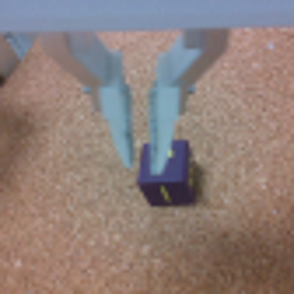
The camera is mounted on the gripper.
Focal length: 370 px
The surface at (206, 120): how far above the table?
About 0.0 cm.
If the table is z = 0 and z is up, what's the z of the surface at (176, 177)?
About 3.8 cm.
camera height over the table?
About 23.9 cm.
